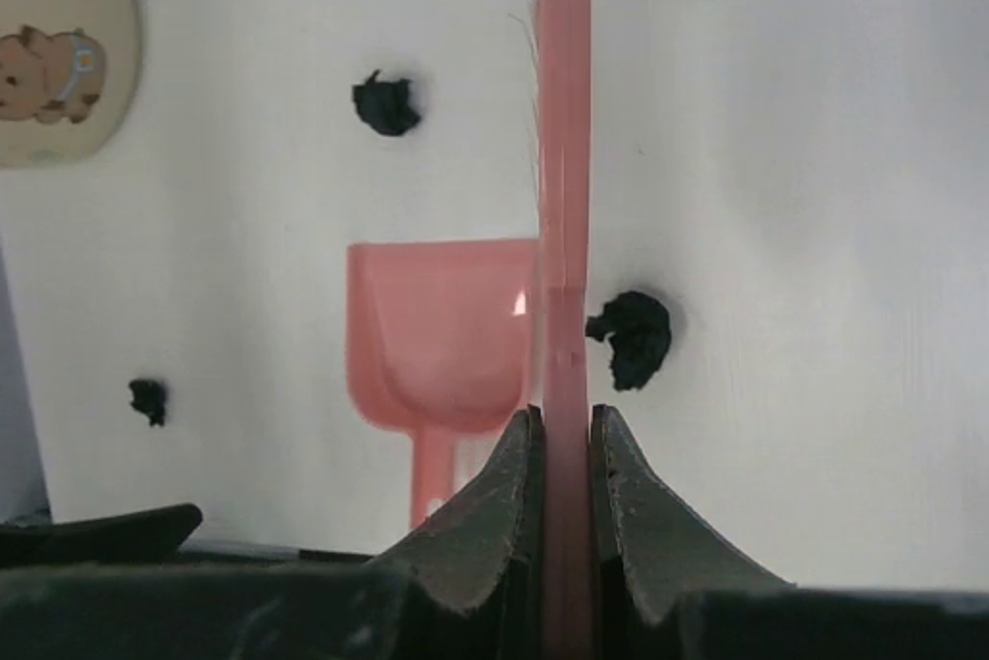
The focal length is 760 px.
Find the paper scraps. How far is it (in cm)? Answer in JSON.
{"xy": [632, 335], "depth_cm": 43.8}
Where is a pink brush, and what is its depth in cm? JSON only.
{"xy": [564, 141], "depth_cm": 14.2}
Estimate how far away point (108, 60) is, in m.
0.54
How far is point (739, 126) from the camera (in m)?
0.42
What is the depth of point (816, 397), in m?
0.43
